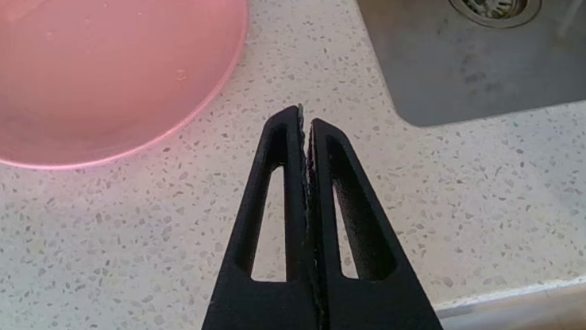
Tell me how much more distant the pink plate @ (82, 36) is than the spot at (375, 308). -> 0.248 m
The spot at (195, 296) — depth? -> 0.264 m
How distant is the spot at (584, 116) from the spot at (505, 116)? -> 0.045 m
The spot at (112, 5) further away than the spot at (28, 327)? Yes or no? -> Yes
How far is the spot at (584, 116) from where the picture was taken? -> 0.316 m
